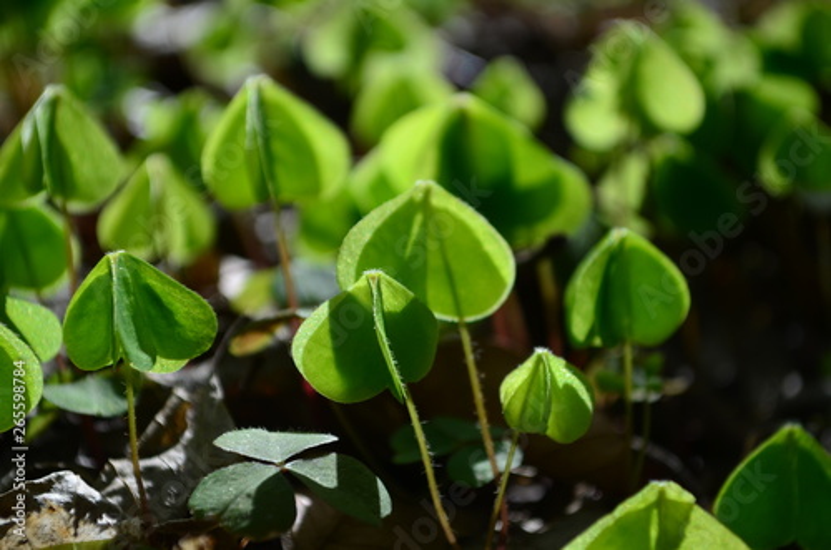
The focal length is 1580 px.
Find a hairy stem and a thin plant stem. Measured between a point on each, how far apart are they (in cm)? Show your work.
Hairy stem: at (135, 441), depth ~ 25.1 cm
Thin plant stem: at (477, 396), depth ~ 25.8 cm
Difference in the image plane ~ 5.5 cm
Depth difference = 25.8 - 25.1 = 0.7 cm
Total distance = sqrt(difference in the image plane**2 + depth difference**2) = sqrt(5.5**2 + 0.7**2) = 5.5 cm
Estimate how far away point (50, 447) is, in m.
0.28
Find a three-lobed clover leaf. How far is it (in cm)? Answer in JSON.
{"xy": [481, 170], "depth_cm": 30.7}
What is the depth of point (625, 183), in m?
0.36
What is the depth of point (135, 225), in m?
0.31
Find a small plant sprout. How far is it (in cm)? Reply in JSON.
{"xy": [437, 265], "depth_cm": 25.7}
